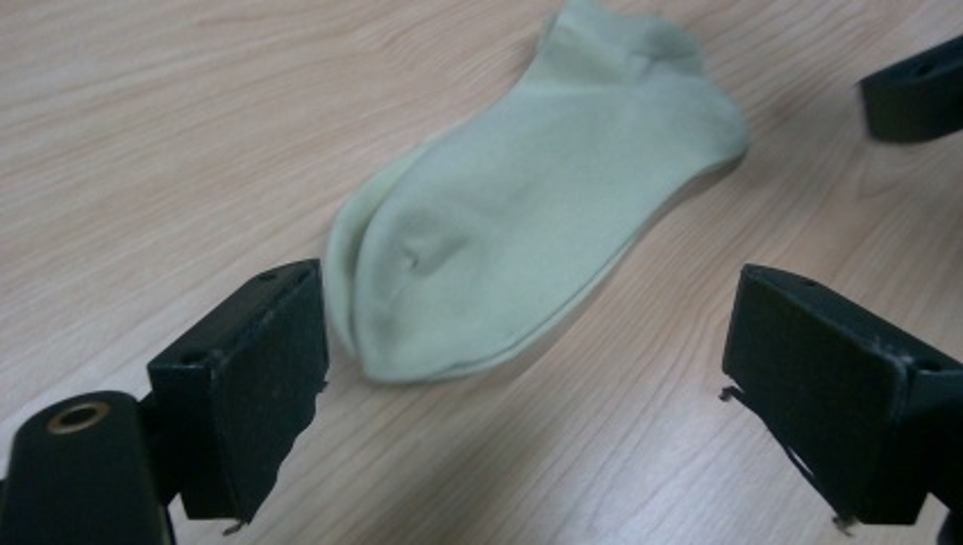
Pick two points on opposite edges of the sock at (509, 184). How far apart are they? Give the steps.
Real span ≈ 7.3 cm
Edge pixels: (458, 127), (596, 281)
Apparent span = sqrt((596 - 458)^2 + (281 - 127)^2) = 207 px
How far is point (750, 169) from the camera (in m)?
0.21
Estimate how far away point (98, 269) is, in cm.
14.1
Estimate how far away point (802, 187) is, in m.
0.21
